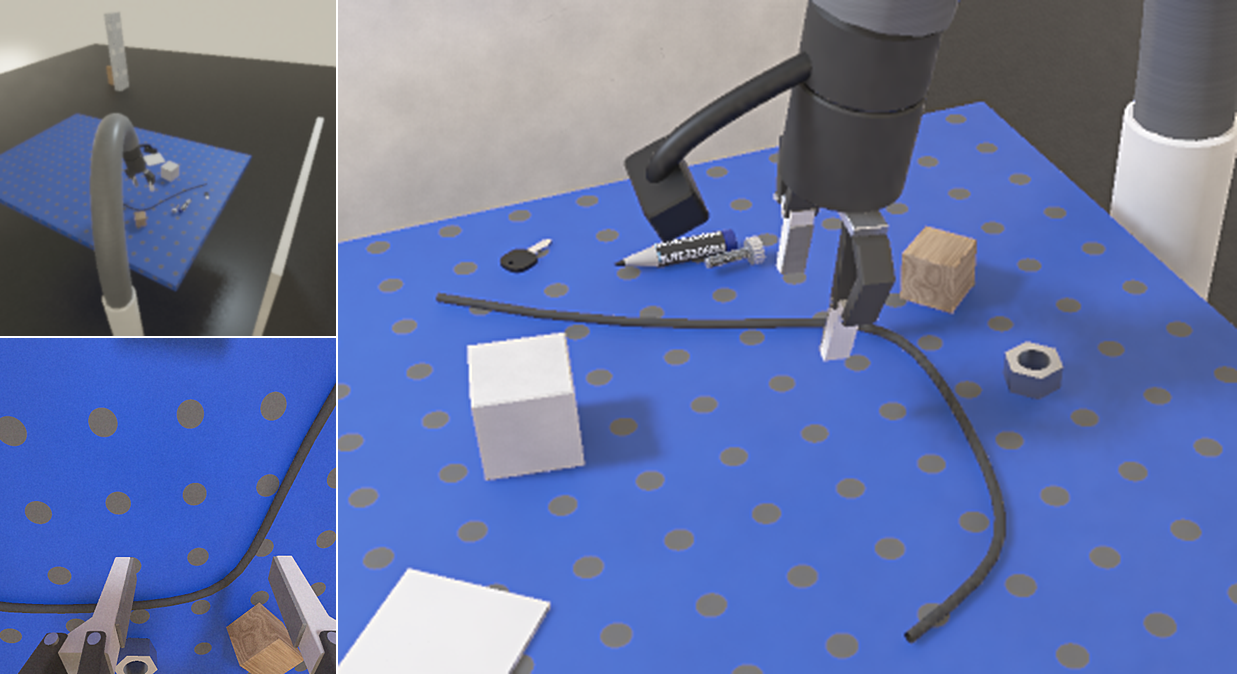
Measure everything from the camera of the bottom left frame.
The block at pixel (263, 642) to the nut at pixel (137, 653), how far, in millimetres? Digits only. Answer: 100
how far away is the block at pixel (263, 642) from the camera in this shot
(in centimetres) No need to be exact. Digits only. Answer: 20
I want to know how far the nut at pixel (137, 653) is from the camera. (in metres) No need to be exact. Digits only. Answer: 0.21
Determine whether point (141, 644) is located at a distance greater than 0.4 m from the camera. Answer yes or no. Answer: No
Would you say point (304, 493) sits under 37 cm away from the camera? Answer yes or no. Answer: Yes
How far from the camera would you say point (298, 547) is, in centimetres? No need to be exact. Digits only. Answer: 20
